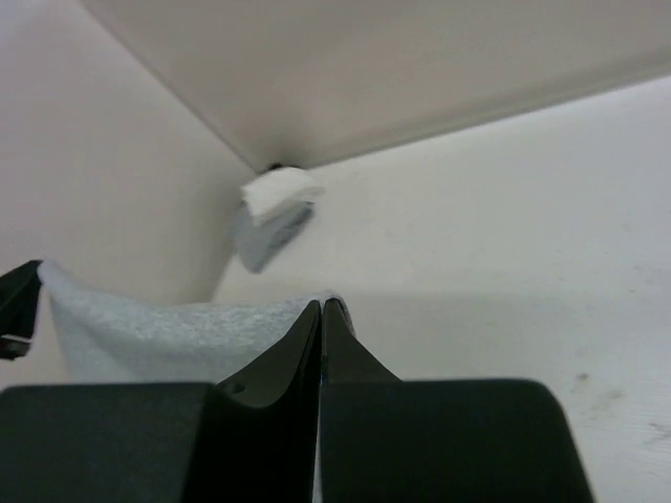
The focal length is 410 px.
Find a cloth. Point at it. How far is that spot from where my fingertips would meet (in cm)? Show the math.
Where the fingertips would meet: at (323, 308), depth ~ 14.9 cm
Cloth: at (285, 188), depth ~ 86.5 cm
Ahead = object depth - fingertip depth = 86.5 - 14.9 = 71.6 cm
Right of the fingertips ~ -10.3 cm
Down from the fingertips ~ -16.0 cm
Straight-line distance = sqrt(ahead**2 + right**2 + down**2) = sqrt(71.6**2 + (-10.3)**2 + (-16.0)**2) = 74.1 cm
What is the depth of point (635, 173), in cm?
50.4
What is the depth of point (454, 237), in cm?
61.5
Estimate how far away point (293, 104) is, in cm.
85.7
